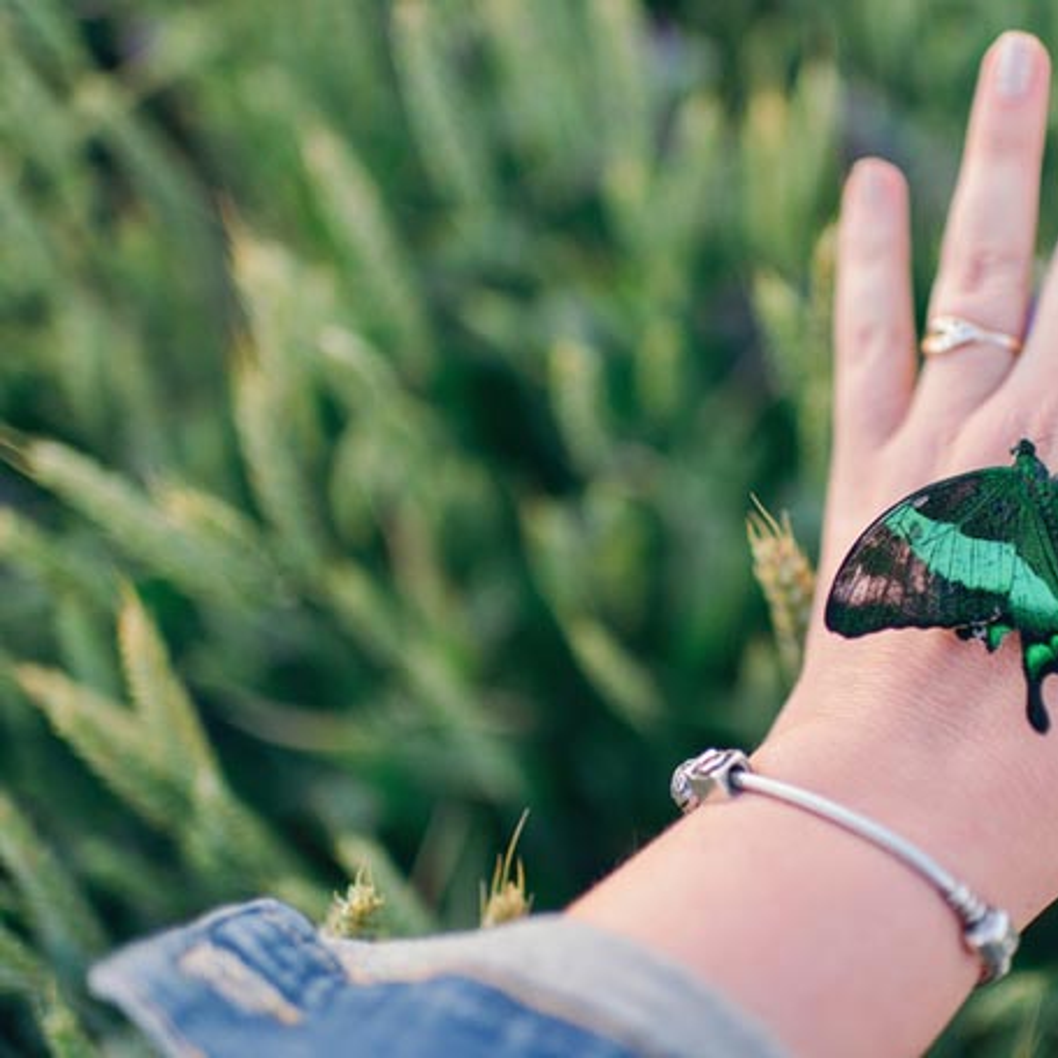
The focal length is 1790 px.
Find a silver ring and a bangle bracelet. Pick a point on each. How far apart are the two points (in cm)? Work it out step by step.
Silver ring: pixel (961, 337), depth ≈ 38.0 cm
Bangle bracelet: pixel (959, 899), depth ≈ 29.0 cm
Gap in the image plane ≈ 10.1 cm
Depth gap = 38.0 − 29.0 = 9.0 cm
Straight-line distance = √(gap in the image plane² + depth gap²) = √(10.1² + 9.0²) = 13.5 cm
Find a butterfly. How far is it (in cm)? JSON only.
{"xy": [1017, 569], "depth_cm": 30.5}
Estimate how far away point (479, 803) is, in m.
0.413
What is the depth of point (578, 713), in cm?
43.3
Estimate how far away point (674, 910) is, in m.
0.275
